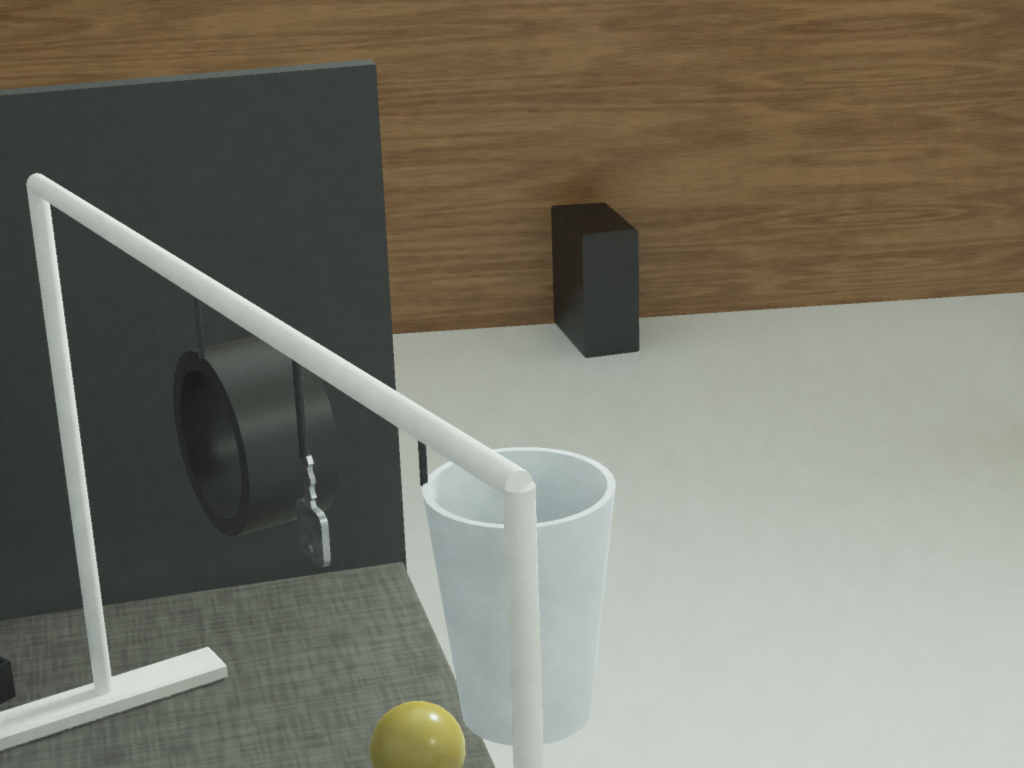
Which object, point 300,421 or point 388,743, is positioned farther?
point 388,743

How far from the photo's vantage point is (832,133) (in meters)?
3.777

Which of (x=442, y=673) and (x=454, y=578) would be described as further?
(x=442, y=673)

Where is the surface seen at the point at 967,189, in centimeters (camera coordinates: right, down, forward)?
(97.4, -41.6, 385.4)

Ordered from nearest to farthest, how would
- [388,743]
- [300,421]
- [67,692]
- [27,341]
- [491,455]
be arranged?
[491,455], [300,421], [388,743], [67,692], [27,341]

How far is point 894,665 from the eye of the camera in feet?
8.191

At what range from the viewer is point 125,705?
116.9 centimetres

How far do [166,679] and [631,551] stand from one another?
5.630 feet

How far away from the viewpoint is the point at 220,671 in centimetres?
120.1

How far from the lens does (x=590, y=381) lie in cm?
354.0

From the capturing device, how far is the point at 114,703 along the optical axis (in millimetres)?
1165

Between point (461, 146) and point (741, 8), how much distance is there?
634 mm

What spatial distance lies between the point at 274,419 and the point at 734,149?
118.25 inches

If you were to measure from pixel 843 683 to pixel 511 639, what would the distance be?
188.6 centimetres

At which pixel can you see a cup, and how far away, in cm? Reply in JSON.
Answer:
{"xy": [559, 585], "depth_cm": 67.4}

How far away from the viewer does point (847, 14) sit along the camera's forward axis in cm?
368.9

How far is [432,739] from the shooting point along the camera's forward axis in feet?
3.423

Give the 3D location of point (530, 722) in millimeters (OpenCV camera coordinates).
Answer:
(7, 125, 663)
